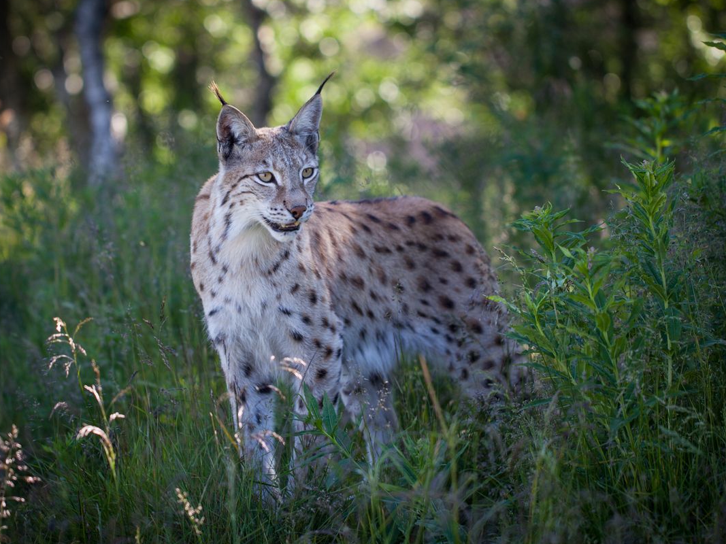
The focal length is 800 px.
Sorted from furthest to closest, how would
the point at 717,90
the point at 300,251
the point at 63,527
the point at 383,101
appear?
the point at 383,101 → the point at 717,90 → the point at 300,251 → the point at 63,527

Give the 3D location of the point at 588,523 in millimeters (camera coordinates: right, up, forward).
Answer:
(1002, -1119, 3508)

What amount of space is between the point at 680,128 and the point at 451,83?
12.8 ft

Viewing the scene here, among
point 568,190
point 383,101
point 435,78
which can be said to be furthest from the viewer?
point 383,101

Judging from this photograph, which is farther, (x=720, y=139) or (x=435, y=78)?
(x=435, y=78)

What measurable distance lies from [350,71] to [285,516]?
15.3m

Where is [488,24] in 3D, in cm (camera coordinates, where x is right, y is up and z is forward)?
(176, 348, 1118)

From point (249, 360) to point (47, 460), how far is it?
1332mm

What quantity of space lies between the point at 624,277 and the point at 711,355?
2.67 feet

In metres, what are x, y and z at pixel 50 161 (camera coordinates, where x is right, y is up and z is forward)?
(-4.04, 1.44, 10.68)

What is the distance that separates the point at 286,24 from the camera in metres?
16.9

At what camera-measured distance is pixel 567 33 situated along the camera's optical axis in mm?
10658

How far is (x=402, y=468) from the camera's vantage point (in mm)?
3715

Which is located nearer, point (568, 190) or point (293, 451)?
point (293, 451)

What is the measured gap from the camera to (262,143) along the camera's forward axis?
16.7ft

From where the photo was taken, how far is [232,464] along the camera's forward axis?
3704 mm

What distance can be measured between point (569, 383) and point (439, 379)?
177cm

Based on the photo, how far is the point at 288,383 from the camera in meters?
5.08

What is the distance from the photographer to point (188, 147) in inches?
350

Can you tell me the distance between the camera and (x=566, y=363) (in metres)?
3.77

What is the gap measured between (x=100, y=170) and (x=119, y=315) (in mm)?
3502

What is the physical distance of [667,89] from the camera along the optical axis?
35.1 feet

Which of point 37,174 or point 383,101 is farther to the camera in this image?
point 383,101
